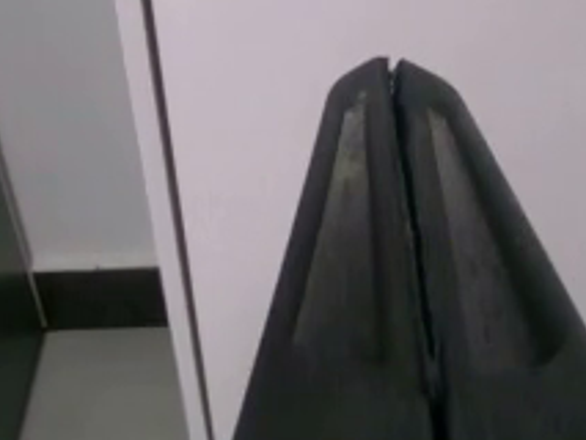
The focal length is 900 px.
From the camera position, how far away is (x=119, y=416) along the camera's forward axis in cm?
76.9

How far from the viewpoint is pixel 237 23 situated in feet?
1.097

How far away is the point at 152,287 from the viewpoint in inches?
31.22

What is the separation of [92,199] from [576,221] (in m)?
0.436

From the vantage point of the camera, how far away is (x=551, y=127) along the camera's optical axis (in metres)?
0.371

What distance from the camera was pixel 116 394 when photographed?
30.77 inches

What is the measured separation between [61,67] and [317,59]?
357 mm

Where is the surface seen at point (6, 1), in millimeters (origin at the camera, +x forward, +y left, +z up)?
(616, 195, 148)

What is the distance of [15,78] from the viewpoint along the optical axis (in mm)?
657

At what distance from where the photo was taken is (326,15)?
0.334 meters

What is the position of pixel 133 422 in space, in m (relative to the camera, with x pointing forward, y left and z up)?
(0.764, 0.130, -0.161)

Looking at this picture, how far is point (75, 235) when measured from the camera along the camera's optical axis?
2.498 feet

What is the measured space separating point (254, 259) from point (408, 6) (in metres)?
0.140

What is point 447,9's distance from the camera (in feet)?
1.092

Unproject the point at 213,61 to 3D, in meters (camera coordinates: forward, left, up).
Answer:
(0.345, 0.031, 0.060)
